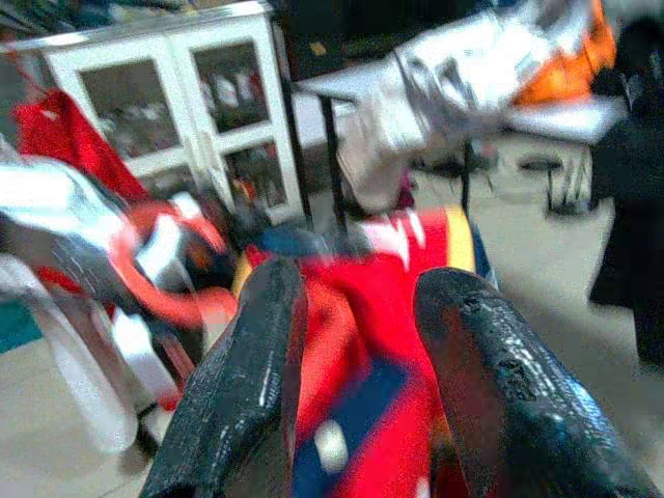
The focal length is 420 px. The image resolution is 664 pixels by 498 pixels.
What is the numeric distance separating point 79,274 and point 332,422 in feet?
0.484

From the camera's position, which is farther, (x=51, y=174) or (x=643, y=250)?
(x=643, y=250)

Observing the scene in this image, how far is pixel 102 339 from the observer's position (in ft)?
2.658

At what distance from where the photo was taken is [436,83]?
668 millimetres

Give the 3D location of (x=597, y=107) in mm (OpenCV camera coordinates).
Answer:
(426, -222, 659)

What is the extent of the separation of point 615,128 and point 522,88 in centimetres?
16.3

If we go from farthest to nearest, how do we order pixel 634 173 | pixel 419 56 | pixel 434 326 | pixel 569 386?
pixel 419 56 → pixel 634 173 → pixel 434 326 → pixel 569 386

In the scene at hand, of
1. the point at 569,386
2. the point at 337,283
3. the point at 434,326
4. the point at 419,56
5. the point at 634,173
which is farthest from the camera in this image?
the point at 419,56

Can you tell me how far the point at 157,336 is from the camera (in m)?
0.195

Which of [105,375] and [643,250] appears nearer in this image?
[643,250]

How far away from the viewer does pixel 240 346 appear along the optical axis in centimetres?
6.5

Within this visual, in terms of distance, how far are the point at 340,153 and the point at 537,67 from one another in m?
0.441

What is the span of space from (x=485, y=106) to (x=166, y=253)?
22.64 inches

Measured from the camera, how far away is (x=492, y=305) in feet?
0.244

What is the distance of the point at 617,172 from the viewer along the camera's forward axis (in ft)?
1.695

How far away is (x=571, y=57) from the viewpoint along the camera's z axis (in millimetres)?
721

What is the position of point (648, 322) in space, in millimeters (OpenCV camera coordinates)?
(423, 101, 549)

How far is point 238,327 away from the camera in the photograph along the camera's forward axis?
6.9cm

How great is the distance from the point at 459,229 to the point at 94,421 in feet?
2.915

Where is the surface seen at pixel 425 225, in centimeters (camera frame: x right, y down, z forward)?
(6.7, -1.4, 29.5)

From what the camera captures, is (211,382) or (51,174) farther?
(51,174)

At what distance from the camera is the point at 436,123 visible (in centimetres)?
71.9

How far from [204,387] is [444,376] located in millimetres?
49
